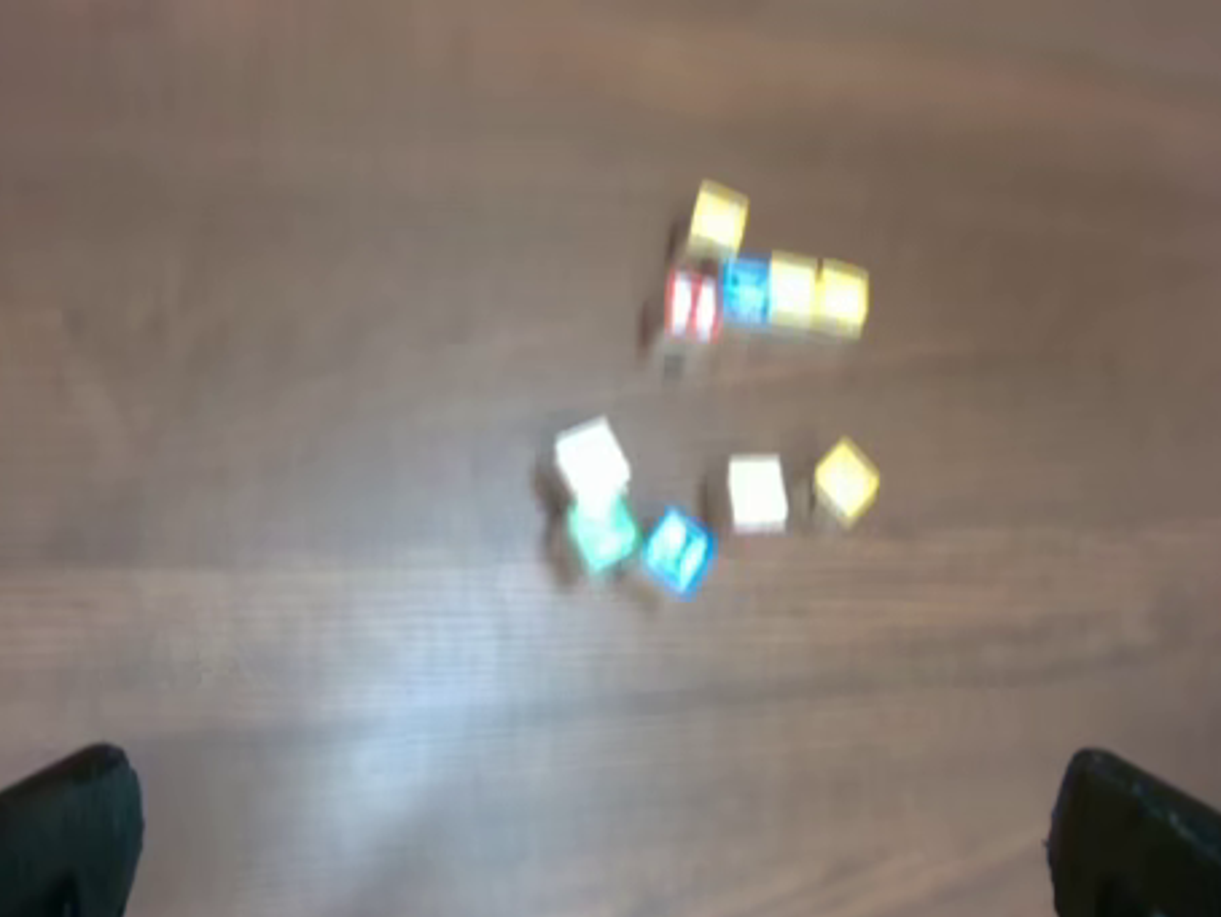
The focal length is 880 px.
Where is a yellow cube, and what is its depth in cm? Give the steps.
Location: (843, 485)
Opposite edges: (822, 459), (868, 505)
Size in the image = sqrt((868 - 822)**2 + (505 - 459)**2) = 65 px
True size ~ 3.4 cm
Depth = focal length * true size / size in the image = 880 * 3.4 / 65 = 46.0 cm
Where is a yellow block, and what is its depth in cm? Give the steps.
Location: (843, 283)
Opposite edges: (843, 264), (843, 332)
Size in the image = 332 - 264 = 68 px
True size ~ 3.9 cm
Depth = focal length * true size / size in the image = 880 * 3.9 / 68 = 50.5 cm
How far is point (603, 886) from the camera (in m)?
0.388
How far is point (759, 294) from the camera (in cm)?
47.4
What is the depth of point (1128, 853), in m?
0.080
